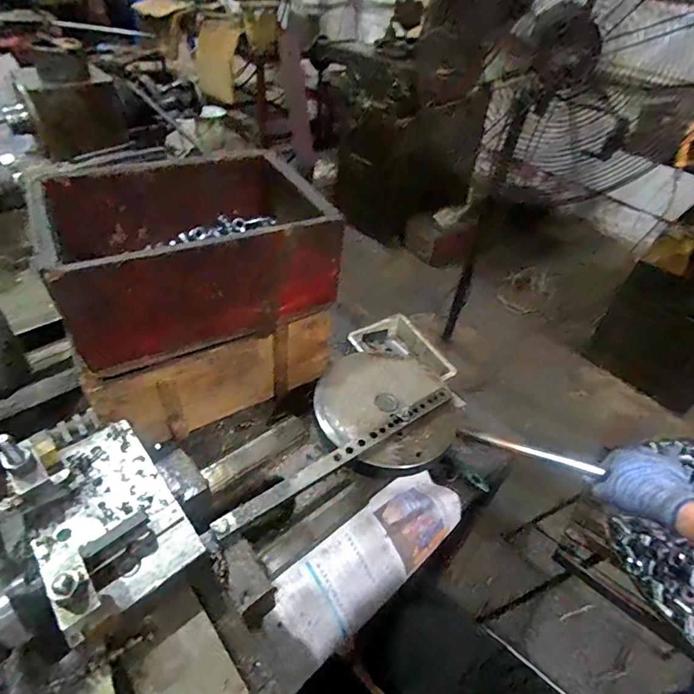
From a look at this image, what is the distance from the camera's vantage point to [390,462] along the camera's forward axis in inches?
21.11

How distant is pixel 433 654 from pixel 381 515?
0.171 m

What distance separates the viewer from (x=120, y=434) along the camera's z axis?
465 mm

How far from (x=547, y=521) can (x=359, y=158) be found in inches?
78.38

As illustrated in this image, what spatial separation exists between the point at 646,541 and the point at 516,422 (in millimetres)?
1319

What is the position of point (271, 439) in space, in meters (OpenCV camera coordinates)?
(-0.095, 0.115, 0.559)

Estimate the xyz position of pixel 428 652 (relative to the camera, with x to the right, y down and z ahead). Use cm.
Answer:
(10.0, 37.7, 54.8)

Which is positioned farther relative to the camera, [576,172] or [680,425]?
[576,172]

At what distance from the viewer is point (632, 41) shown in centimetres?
94.4

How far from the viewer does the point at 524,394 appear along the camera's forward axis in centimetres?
191.0

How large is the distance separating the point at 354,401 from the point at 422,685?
0.341 meters

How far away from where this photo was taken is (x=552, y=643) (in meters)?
1.182

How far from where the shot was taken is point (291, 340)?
68.0 cm

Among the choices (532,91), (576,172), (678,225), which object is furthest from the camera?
(576,172)

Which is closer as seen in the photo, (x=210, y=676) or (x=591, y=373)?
(x=210, y=676)

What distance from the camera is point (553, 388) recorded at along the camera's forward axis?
1891mm

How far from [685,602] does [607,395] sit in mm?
1387

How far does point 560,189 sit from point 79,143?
6.672 ft

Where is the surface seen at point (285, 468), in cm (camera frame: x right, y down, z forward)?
(-7.8, 15.5, 56.6)

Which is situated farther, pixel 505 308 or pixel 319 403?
pixel 505 308

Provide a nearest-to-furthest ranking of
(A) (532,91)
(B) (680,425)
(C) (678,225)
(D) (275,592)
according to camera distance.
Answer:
1. (D) (275,592)
2. (A) (532,91)
3. (C) (678,225)
4. (B) (680,425)

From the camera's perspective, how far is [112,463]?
442mm

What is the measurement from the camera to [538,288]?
2.492 m
